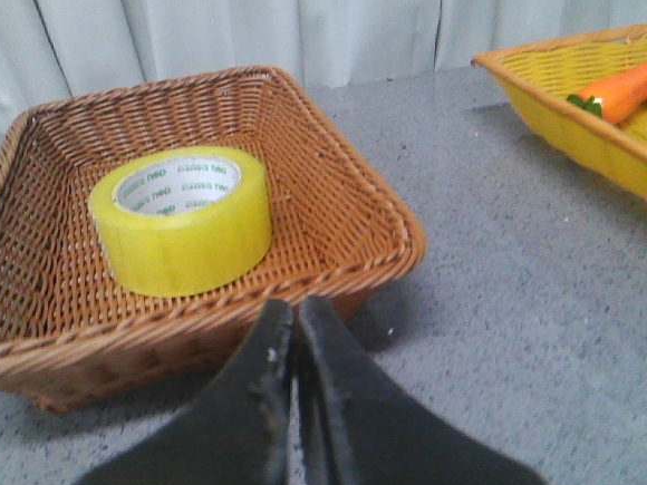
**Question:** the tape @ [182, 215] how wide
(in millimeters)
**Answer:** 101

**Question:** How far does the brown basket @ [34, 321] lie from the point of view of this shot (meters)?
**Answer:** 0.318

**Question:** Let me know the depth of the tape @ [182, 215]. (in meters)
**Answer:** 0.313

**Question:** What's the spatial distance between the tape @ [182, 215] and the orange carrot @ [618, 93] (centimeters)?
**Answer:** 37.3

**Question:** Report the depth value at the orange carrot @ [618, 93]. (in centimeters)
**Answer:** 45.5

